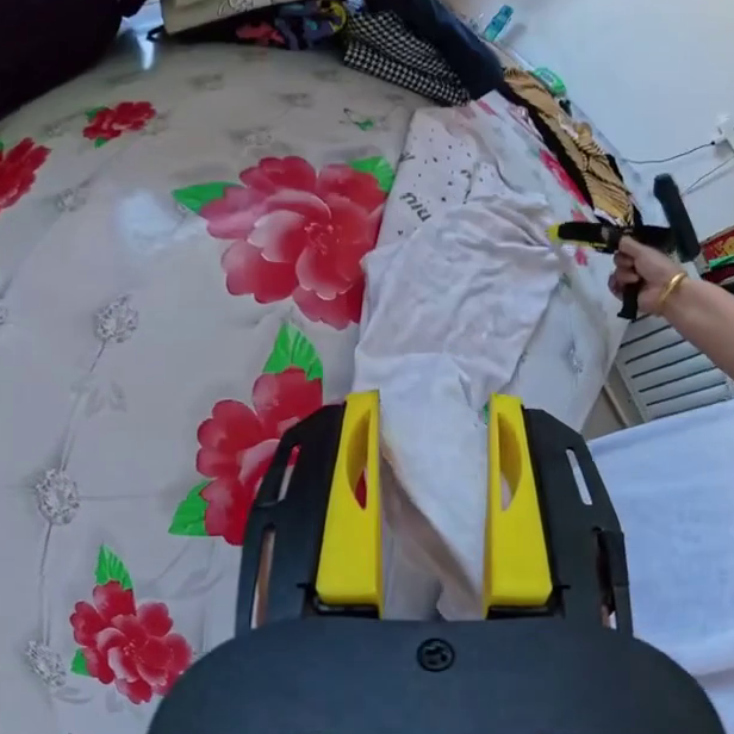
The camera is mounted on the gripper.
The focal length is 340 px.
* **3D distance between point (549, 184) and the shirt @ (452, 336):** 617 mm.
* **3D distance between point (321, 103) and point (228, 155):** 196 mm.
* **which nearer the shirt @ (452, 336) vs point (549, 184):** The shirt @ (452, 336).
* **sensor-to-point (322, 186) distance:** 340 mm.
